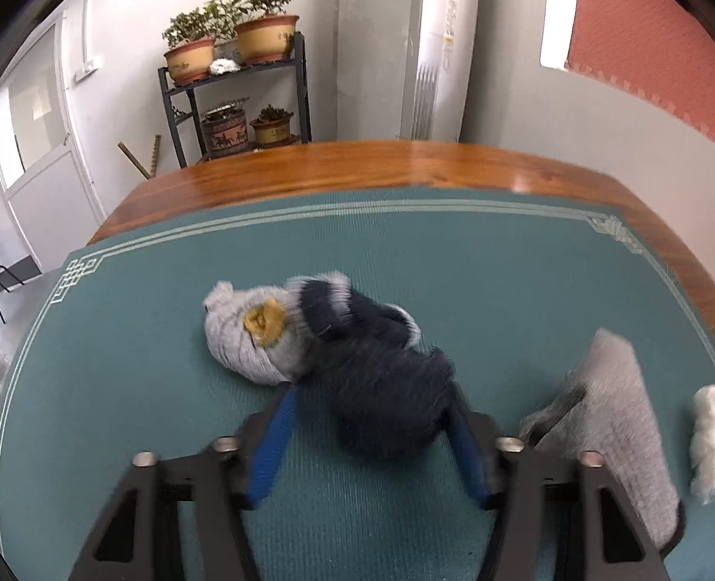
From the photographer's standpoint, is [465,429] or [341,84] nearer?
[465,429]

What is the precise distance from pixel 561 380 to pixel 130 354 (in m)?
0.25

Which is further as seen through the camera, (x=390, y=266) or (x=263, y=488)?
(x=390, y=266)

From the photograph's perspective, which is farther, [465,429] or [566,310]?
[566,310]

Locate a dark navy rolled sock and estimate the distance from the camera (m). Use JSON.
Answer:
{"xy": [388, 381], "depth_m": 0.092}

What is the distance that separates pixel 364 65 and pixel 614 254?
1069 mm

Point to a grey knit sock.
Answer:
(611, 419)

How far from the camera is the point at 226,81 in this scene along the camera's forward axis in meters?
1.03

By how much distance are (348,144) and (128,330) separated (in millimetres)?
350

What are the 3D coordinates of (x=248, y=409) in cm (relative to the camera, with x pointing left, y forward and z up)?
(5.0, 11.8, -5.3)

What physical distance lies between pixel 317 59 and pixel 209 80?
1.659 ft

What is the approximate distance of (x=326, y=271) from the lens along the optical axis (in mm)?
181

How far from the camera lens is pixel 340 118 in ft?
3.64

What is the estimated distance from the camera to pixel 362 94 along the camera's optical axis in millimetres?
952

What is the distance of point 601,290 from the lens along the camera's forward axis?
6.58 inches

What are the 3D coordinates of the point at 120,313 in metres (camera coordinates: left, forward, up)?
(0.173, 0.162, -0.013)

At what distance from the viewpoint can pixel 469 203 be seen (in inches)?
9.66

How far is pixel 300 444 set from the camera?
107 millimetres

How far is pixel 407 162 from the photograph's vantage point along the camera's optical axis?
1.057 ft
